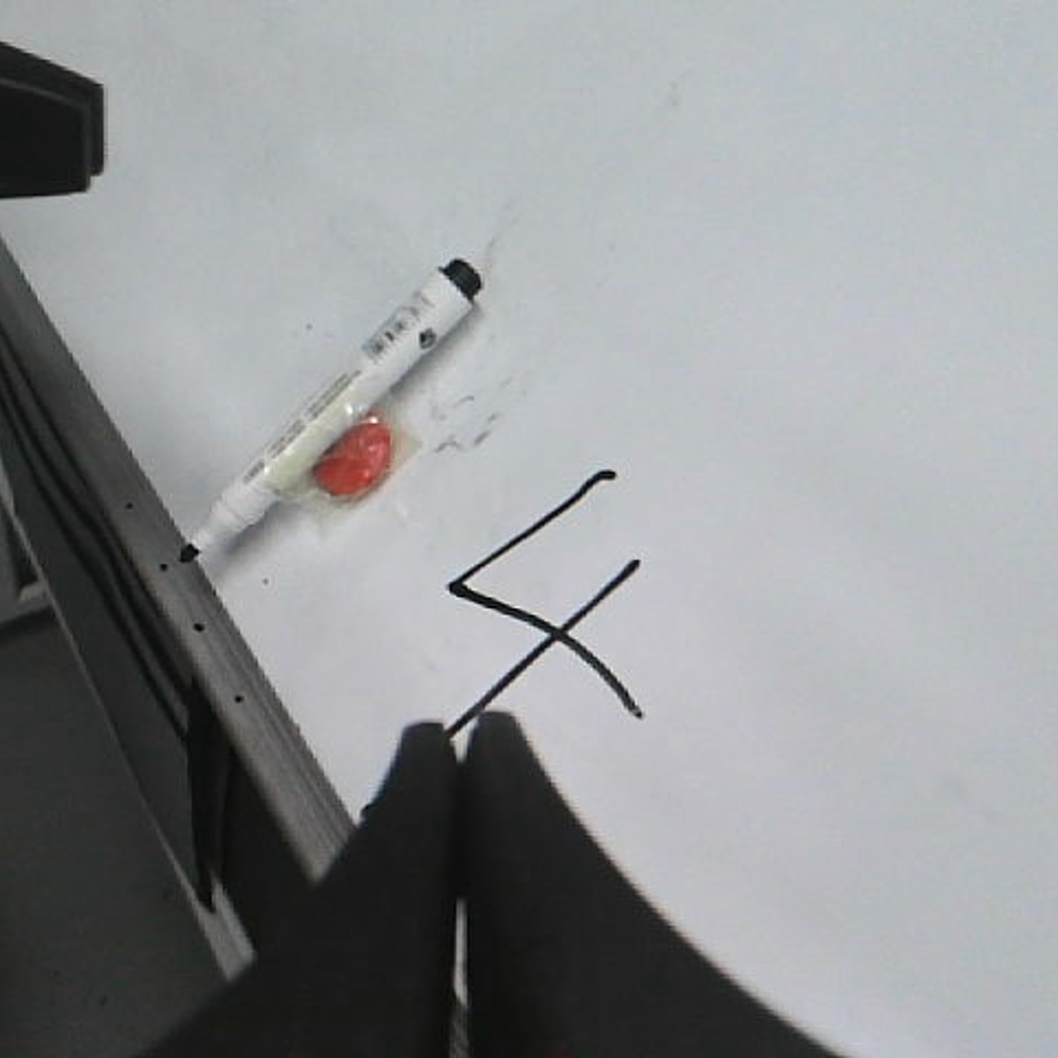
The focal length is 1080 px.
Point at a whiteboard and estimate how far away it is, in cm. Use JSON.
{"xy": [821, 258], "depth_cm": 29.3}
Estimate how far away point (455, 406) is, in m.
0.339
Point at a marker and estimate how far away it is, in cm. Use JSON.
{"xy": [439, 307], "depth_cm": 33.5}
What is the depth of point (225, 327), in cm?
40.1
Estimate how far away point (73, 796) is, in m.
1.240
